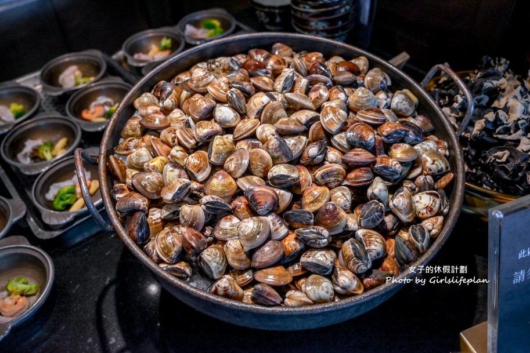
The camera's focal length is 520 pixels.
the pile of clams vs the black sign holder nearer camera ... the black sign holder
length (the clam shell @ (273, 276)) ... 35 mm
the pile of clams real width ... 336 mm
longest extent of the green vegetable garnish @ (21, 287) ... 37 mm
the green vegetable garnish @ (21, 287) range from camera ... 594 mm
